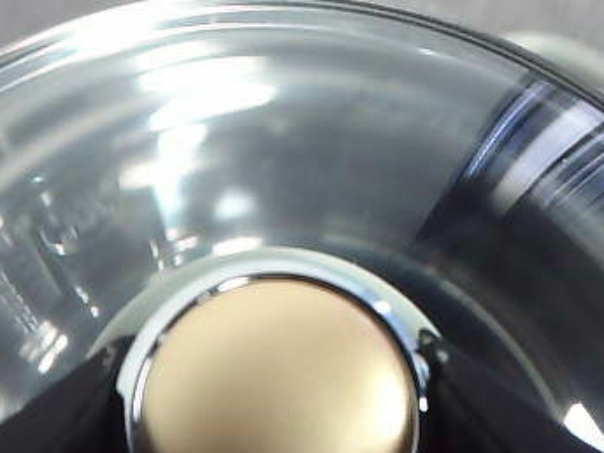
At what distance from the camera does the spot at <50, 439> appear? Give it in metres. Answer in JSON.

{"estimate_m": 0.094}

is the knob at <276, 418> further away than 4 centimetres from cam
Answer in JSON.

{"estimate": true}

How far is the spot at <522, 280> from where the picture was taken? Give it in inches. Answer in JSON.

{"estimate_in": 6.9}

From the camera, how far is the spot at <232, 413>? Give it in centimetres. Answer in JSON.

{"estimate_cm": 10.3}

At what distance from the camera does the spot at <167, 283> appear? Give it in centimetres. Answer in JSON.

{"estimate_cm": 12.1}

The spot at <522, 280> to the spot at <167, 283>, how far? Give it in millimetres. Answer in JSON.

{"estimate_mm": 86}

